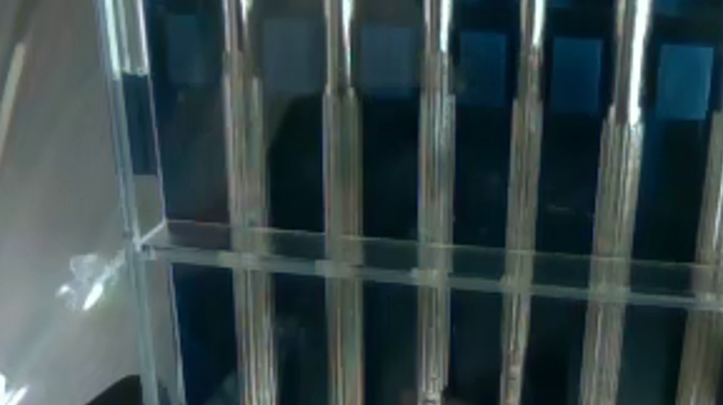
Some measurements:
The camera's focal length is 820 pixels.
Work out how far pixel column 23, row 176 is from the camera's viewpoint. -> Approx. 13.8 cm.
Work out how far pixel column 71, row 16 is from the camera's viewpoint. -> Approx. 12.4 cm.
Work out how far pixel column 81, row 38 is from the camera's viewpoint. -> Approx. 12.5 cm.
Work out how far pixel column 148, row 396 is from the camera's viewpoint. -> Approx. 9.2 cm.
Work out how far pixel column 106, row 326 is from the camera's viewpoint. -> Approx. 14.5 cm.
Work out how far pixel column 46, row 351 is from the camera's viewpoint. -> Approx. 15.1 cm.
